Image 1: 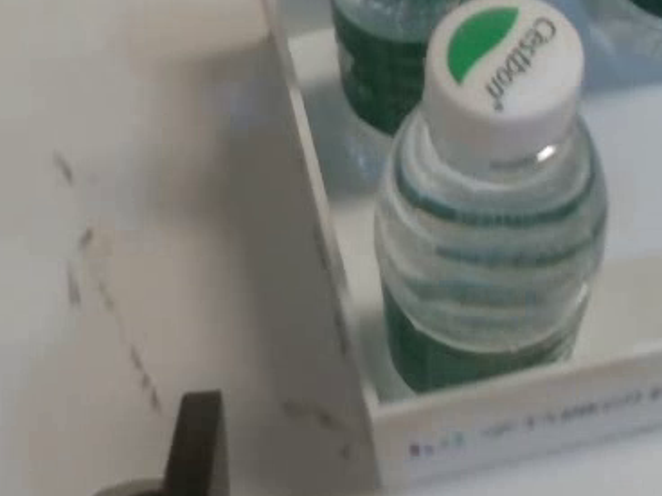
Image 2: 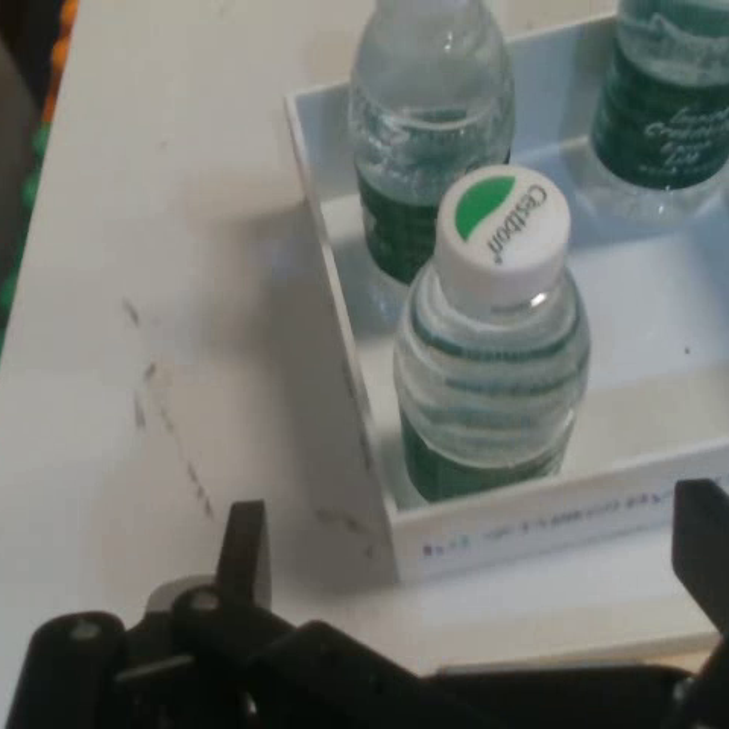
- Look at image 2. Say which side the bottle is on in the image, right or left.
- Right
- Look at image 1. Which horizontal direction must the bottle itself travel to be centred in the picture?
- Left
